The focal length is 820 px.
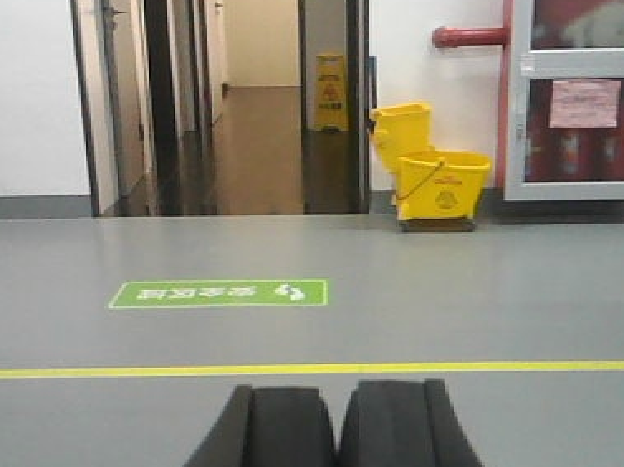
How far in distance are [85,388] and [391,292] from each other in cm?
110.5

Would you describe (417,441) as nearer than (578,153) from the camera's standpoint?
Yes

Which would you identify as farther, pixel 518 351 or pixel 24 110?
pixel 24 110

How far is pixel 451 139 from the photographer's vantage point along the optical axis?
378.2 cm

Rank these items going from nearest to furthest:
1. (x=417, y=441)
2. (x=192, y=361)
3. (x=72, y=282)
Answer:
(x=417, y=441) < (x=192, y=361) < (x=72, y=282)

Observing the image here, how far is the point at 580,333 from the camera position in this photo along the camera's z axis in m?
2.49

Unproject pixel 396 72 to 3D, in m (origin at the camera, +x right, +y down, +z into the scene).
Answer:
(0.387, -0.731, 3.695)

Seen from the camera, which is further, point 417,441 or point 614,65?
point 614,65

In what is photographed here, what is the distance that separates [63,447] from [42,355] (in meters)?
0.56

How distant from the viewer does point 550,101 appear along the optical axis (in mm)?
3524

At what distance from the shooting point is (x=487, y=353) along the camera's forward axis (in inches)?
93.42

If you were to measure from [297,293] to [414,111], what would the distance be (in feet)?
3.51

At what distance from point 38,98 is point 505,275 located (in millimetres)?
2212

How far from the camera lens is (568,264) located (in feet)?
10.10

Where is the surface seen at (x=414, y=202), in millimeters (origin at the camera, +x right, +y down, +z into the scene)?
(452, -133, 3552)

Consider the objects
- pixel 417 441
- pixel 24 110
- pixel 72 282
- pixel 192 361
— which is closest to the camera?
pixel 417 441

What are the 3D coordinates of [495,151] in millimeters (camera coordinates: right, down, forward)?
(855, -379, 3763)

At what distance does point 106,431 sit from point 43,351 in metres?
0.55

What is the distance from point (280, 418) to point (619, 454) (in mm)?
1933

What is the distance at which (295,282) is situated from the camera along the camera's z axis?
2976mm

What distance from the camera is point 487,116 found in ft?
12.27

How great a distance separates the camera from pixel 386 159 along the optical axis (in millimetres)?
3518

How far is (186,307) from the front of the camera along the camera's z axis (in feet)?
9.09
